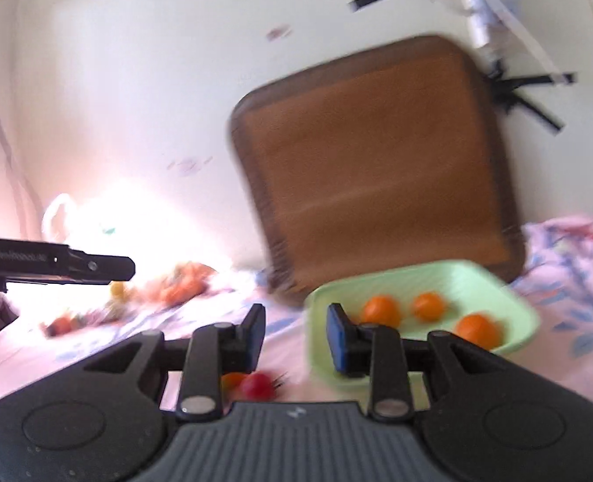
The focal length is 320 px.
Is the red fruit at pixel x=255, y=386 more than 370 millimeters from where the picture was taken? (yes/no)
no
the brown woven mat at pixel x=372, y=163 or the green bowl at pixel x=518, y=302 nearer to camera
The green bowl is nearer.
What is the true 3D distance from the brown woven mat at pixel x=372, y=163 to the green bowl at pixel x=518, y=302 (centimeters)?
It comes to 27.3 centimeters.
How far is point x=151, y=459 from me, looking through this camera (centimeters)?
Point x=151, y=459 sits about 3.9 centimeters away.
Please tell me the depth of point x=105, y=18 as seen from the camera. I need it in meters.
Maybe 0.465 meters.
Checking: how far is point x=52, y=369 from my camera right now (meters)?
0.319 meters or so.
